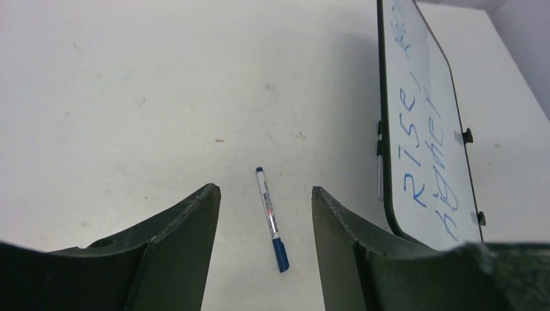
How far is the marker @ (x=272, y=219) located from the table @ (x=129, y=97) (cm)? Answer: 26.7 cm
What's the depth of the table @ (x=129, y=97) in this frame (cm)? Answer: 40.0 cm
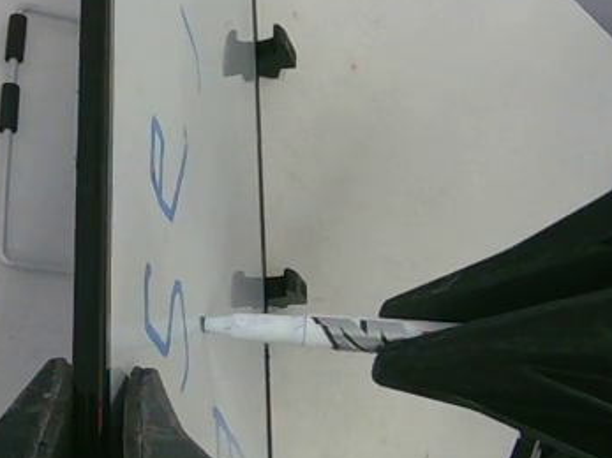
How far is the point at (x=170, y=421) located from the marker @ (x=304, y=332) (cm)? Answer: 11.8 cm
What's the depth of the point at (x=140, y=284) in this frame (cm)? Answer: 15.0 cm
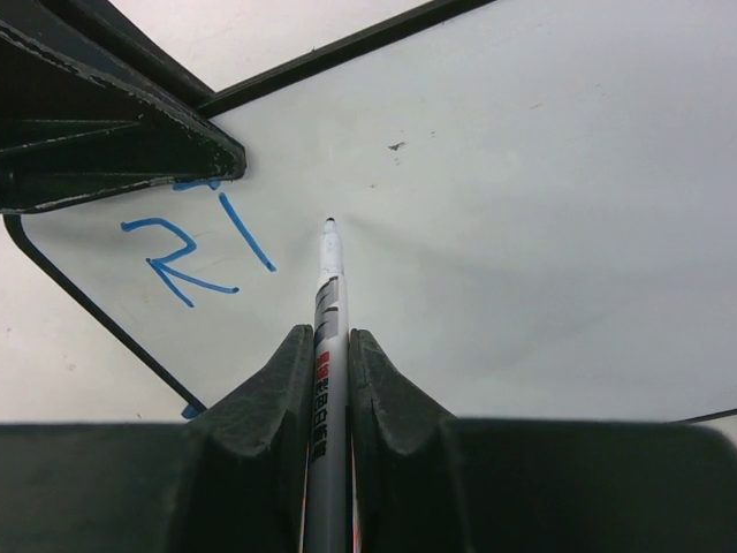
How far is the point at (x=641, y=361) located from the whiteboard @ (x=548, y=207) (cm)? Answer: 13.8 cm
What's the depth of the whiteboard @ (x=548, y=207) in this frame (cm)? Answer: 20.8 cm
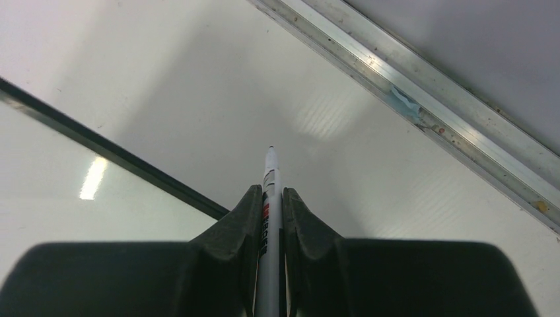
How far is the point at (x=26, y=147) located from the point at (x=351, y=157) (cm)? Answer: 36.2 cm
What's the depth of the point at (x=308, y=124) in this frame (cm)? Answer: 22.3 cm
